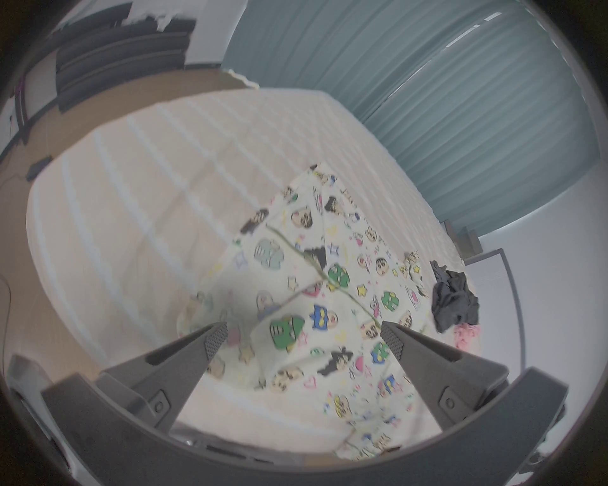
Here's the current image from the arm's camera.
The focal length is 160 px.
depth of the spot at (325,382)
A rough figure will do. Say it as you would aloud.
twenty centimetres
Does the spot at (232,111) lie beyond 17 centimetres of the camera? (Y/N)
Y
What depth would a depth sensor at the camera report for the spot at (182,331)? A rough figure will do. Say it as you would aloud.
fourteen centimetres
